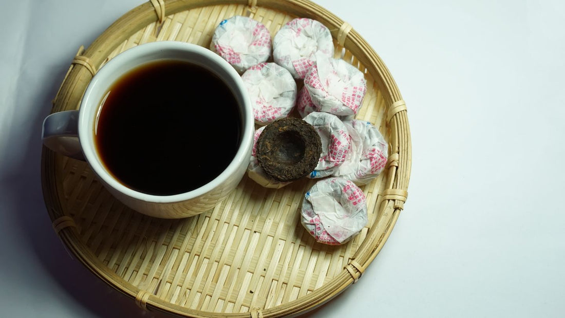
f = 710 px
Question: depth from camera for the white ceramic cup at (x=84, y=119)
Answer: 33.2 cm

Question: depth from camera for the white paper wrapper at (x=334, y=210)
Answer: 39.3 cm

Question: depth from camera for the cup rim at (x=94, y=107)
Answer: 34.1 cm

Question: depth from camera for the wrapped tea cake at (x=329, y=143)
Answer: 39.6 cm

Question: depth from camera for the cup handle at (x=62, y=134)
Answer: 33.5 cm

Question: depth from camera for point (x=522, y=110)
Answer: 49.3 cm

